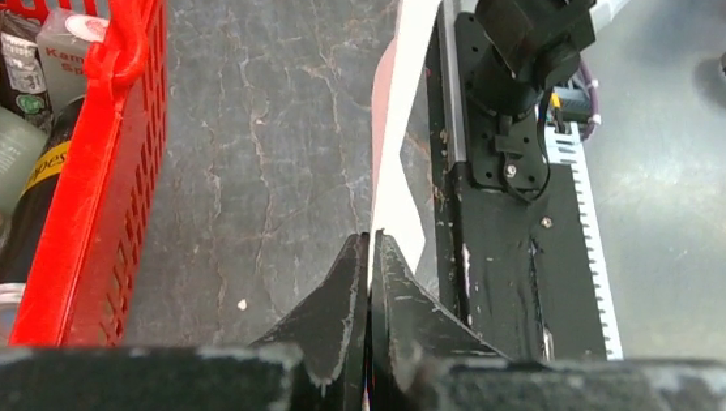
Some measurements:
[INFO] camera-to-spot at (599,179) distance: 52.0 centimeters.
[INFO] the spot at (701,234) to the spot at (336,195) dist: 34.1 centimeters.
[INFO] camera depth of the spot at (336,195): 46.8 centimeters.
[INFO] farther item, the spot at (701,234) vs the spot at (359,322): The spot at (701,234).
[INFO] the spot at (355,61) observed depth: 52.8 centimeters.
